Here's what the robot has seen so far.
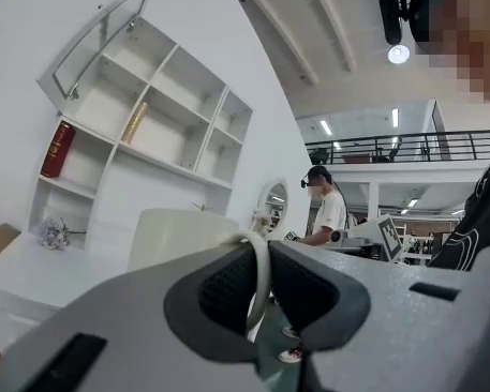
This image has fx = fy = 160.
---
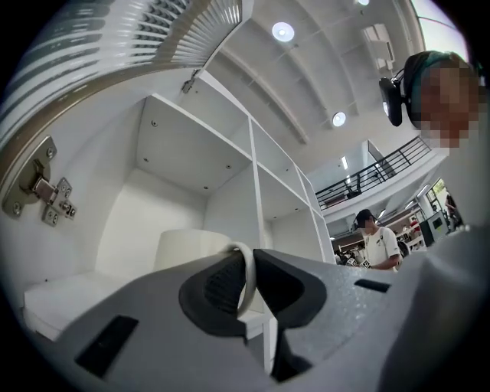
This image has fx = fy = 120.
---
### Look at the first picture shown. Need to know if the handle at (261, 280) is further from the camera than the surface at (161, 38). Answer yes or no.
no

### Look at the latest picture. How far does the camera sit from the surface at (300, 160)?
about 495 centimeters

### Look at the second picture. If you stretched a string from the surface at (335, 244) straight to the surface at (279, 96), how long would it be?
about 776 centimeters

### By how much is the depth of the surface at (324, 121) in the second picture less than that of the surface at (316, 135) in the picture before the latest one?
177 centimeters

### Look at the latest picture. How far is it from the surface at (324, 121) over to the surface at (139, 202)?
about 541 centimeters

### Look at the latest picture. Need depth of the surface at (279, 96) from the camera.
about 303 centimeters

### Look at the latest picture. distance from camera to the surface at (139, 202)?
about 25 centimeters

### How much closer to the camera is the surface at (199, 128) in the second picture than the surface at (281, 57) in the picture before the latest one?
343 centimeters

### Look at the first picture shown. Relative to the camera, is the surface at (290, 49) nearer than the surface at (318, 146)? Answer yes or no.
yes

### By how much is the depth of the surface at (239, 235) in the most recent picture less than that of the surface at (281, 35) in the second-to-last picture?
268 centimeters

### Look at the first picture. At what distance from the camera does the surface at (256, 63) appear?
about 138 centimeters

